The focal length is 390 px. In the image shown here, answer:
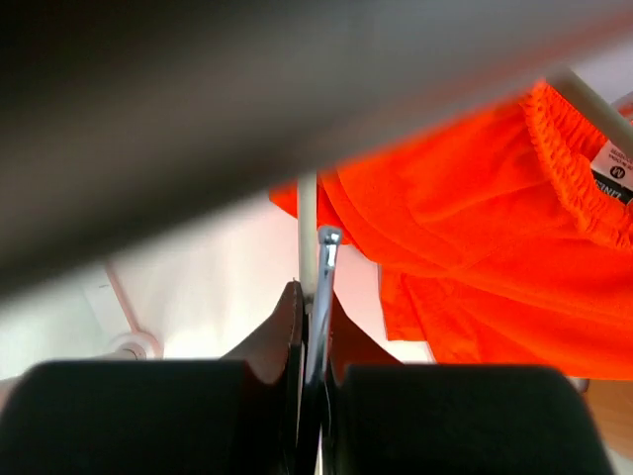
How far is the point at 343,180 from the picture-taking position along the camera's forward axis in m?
0.379

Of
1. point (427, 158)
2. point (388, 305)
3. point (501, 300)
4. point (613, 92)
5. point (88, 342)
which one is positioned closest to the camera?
point (427, 158)

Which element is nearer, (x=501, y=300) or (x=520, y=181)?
(x=520, y=181)

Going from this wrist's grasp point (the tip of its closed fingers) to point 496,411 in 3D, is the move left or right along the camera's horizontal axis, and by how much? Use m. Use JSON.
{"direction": "right", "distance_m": 0.017}

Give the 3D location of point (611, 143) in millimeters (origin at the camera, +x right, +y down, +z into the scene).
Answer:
(170, -56, 221)

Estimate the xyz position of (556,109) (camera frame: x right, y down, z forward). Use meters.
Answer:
(0.133, -0.073, 0.212)

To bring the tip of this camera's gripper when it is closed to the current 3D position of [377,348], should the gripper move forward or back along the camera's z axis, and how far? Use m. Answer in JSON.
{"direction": "back", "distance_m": 0.063}

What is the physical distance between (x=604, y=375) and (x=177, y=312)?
1.453 ft

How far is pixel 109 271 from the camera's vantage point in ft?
1.514

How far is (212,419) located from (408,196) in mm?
335

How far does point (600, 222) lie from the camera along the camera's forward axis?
0.200 meters

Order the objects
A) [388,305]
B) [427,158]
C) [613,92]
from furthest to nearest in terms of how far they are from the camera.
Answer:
[388,305], [613,92], [427,158]

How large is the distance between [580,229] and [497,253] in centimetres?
13.4

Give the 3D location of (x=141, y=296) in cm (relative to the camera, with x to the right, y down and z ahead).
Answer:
(-21.4, 6.7, 46.6)

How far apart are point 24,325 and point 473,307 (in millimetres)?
516

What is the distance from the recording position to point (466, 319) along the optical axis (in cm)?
48.3

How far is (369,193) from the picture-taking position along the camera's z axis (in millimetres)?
381

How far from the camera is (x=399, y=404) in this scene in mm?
32

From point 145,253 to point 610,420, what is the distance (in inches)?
24.44

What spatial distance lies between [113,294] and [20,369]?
0.126m

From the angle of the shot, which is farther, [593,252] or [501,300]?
[501,300]

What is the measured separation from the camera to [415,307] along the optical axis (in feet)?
1.686

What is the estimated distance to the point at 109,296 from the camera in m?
0.447

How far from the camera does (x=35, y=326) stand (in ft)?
1.438

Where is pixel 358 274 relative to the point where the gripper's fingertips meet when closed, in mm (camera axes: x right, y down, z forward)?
(56, 26, 372)

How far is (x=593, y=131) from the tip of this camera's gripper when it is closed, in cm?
19.8

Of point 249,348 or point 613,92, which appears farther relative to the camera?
point 613,92
